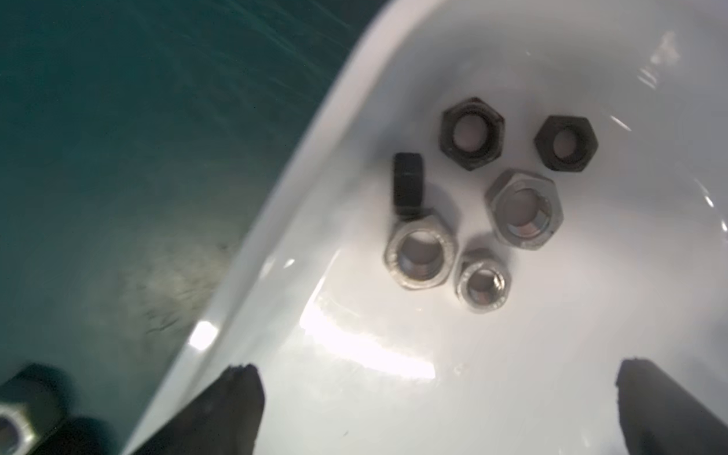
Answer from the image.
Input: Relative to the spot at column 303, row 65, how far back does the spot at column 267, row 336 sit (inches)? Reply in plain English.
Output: 0.9 inches, approximately.
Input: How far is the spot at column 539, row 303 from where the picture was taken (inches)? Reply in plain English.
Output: Depth: 5.7 inches.
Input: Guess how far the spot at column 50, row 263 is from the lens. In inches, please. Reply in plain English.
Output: Maybe 6.5 inches.
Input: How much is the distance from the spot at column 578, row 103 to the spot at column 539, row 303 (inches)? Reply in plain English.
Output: About 2.8 inches.
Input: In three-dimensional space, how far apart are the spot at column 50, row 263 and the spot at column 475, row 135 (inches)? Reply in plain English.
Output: approx 6.3 inches
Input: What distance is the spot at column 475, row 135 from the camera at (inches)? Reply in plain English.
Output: Roughly 5.0 inches from the viewpoint.
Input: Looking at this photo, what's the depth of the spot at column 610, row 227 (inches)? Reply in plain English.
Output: Approximately 5.3 inches.
